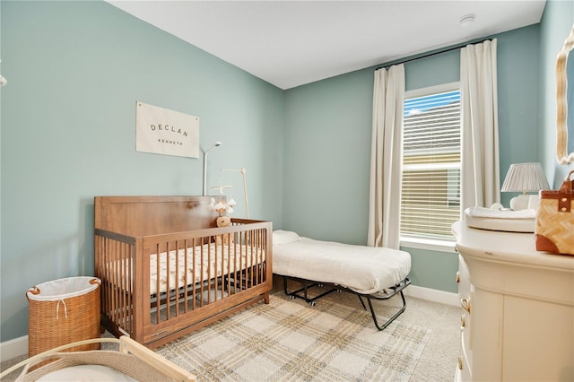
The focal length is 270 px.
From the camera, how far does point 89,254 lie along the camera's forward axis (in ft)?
7.01

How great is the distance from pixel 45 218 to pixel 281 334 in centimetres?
188

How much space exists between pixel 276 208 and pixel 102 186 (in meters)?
2.23

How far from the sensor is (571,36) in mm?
1127

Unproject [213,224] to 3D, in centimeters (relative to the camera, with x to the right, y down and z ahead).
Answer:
(-81, 37, 298)

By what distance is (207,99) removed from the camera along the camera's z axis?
9.77 feet

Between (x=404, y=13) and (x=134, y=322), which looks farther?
(x=404, y=13)

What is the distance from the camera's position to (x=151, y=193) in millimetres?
2512

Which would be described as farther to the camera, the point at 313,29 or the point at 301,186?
the point at 301,186

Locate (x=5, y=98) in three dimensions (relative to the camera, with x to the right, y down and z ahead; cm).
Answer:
(-180, -59, 175)

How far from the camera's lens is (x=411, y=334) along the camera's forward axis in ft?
6.87

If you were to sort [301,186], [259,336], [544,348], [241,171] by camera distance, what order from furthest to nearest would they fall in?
[301,186]
[241,171]
[259,336]
[544,348]

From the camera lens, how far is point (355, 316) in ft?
7.88

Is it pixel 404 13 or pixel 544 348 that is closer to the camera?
pixel 544 348

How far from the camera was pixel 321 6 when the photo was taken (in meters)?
2.20

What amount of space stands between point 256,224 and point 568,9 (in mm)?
2443

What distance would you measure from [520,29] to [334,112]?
1.88m

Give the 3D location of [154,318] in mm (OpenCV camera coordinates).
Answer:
(-1051, 1016, 2170)

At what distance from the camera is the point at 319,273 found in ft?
8.07

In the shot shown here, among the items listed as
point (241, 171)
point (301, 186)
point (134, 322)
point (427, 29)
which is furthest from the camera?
point (301, 186)

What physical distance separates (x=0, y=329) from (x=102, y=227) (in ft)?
2.69

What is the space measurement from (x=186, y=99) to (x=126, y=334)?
2.10 metres

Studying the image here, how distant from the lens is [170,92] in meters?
2.63
